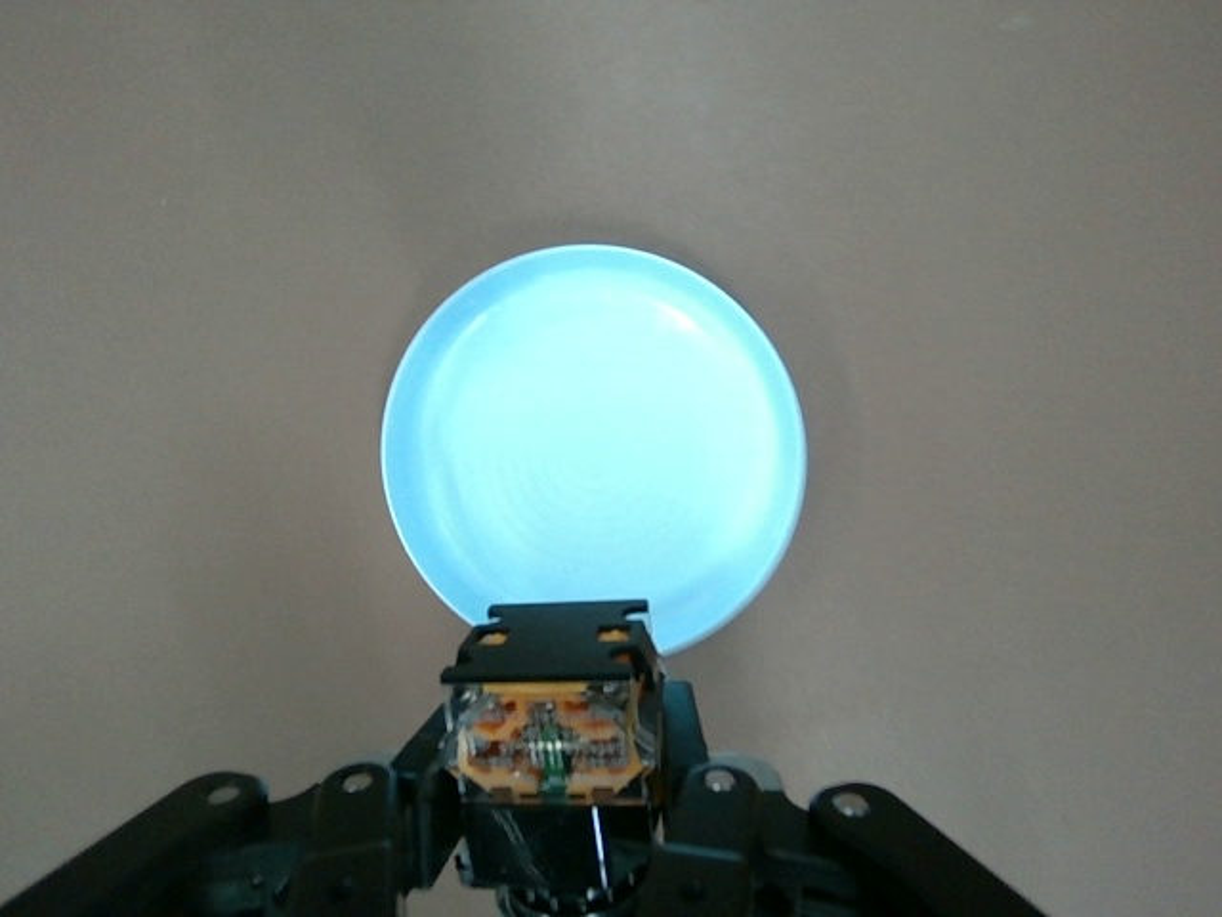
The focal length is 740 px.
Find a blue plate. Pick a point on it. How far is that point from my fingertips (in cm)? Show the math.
Where the fingertips would meet: pixel (570, 746), depth ≈ 16.4 cm
Blue plate: pixel (594, 469), depth ≈ 34.2 cm
Forward = object depth - fingertip depth = 34.2 - 16.4 = 17.8 cm
Right of the fingertips ≈ 0.0 cm
Down from the fingertips ≈ -6.1 cm
Distance = √(forward² + right² + down²) = √(17.8² + 0.0² + (-6.1)²) = 18.8 cm
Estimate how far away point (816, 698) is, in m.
0.359
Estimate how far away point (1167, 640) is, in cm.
34.6
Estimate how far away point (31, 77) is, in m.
0.331
